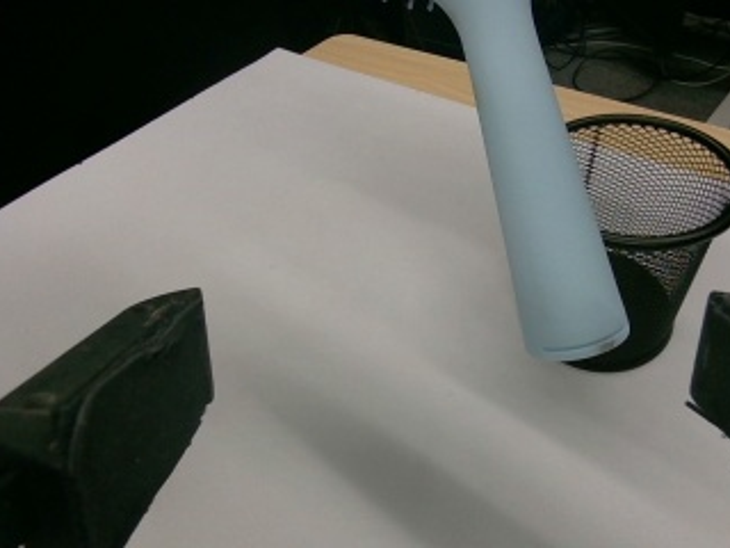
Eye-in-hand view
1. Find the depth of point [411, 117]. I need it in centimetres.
43.4 cm
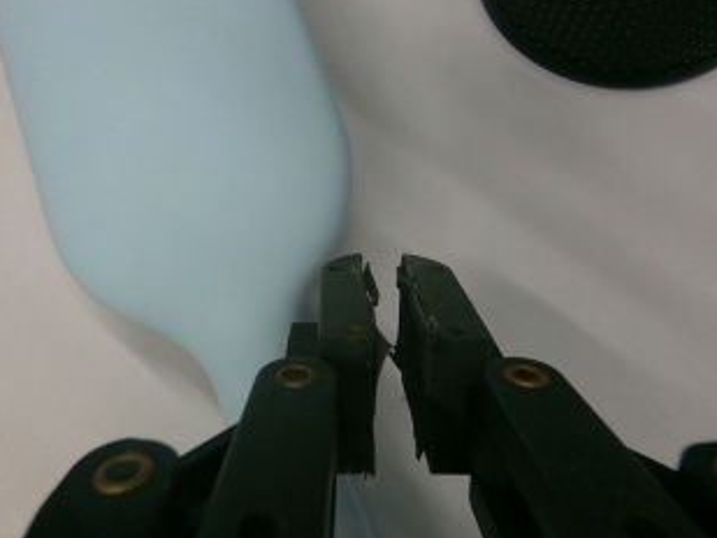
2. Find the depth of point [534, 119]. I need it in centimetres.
14.2 cm
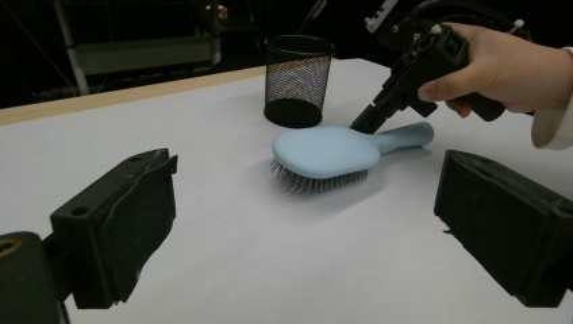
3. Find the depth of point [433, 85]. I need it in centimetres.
26.9 cm
